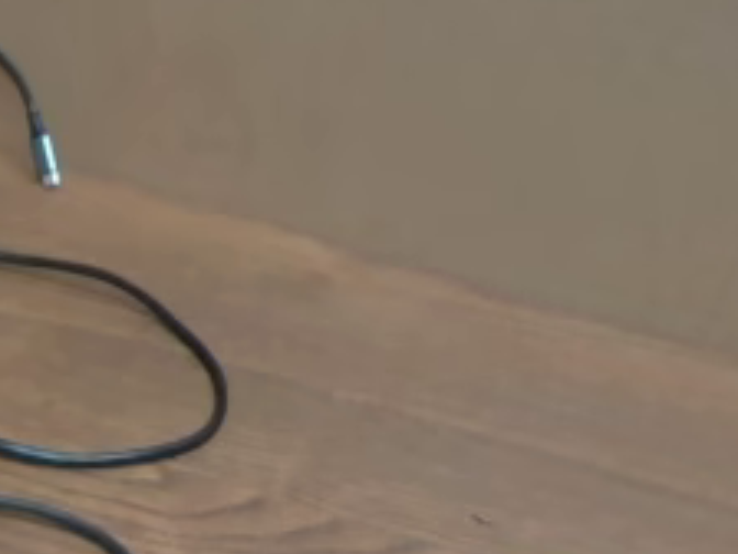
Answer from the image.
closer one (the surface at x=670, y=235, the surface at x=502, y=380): The surface at x=502, y=380.
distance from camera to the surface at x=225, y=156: 62 centimeters.
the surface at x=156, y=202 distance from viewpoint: 62 centimeters.
